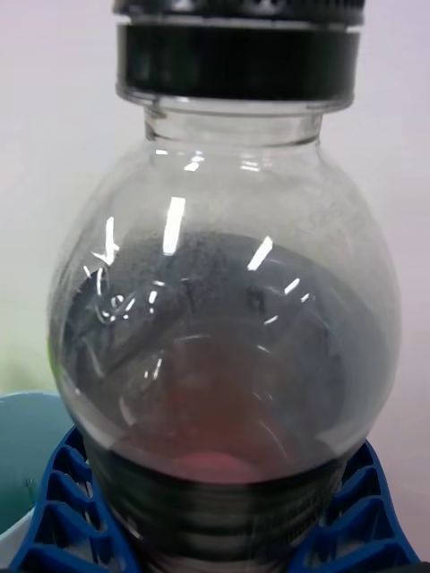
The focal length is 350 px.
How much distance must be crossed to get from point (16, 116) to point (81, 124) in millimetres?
54

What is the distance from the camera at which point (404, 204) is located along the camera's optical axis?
0.296 meters

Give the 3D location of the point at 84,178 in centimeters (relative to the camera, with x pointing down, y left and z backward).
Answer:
(-10.0, 11.5, -31.8)

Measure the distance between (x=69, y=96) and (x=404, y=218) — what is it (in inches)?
11.81

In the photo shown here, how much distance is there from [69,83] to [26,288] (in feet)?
0.677

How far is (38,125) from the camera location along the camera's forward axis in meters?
0.299

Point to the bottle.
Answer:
[225,340]

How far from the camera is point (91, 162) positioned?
1.021 ft

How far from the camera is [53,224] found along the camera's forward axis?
0.340m

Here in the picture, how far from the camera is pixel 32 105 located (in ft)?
0.956

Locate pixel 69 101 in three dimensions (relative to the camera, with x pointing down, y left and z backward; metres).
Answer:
(-0.156, 0.118, -0.290)

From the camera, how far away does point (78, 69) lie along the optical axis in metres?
0.279

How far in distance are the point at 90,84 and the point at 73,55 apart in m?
0.023

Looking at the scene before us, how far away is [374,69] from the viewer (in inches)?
10.33

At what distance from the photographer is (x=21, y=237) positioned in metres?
0.345

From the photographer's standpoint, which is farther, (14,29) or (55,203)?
(55,203)

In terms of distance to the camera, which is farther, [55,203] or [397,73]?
[55,203]
